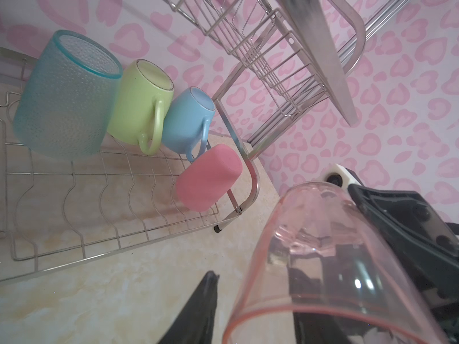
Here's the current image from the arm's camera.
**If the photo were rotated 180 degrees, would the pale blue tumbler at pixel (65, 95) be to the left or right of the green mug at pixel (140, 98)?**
right

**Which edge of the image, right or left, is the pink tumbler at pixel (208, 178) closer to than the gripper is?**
left

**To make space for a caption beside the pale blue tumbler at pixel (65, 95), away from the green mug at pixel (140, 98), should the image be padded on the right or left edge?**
left

